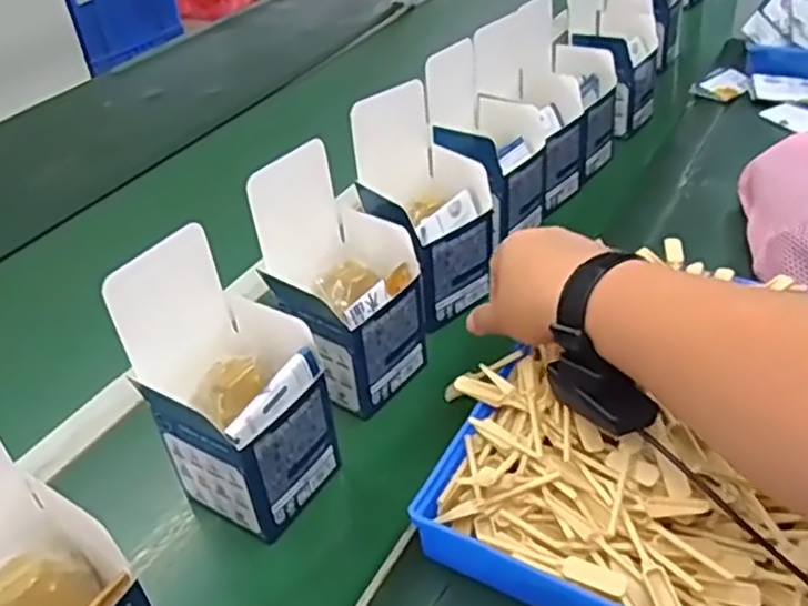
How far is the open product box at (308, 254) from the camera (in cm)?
56.3
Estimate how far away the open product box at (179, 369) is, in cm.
48.6
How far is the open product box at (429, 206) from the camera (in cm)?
64.4
